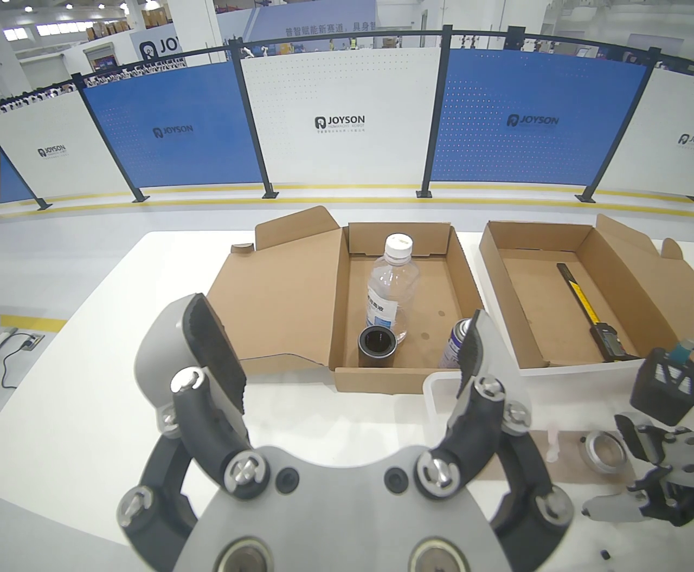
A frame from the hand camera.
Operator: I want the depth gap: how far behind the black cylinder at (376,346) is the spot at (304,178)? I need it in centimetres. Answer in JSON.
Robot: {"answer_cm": 207}
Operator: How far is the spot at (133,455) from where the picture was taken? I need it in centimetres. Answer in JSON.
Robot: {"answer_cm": 32}
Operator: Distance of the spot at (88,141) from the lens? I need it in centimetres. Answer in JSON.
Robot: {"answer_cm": 230}
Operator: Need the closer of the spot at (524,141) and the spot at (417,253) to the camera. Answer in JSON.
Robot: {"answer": "spot at (417,253)"}
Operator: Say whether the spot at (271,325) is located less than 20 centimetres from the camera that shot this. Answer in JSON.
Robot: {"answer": false}
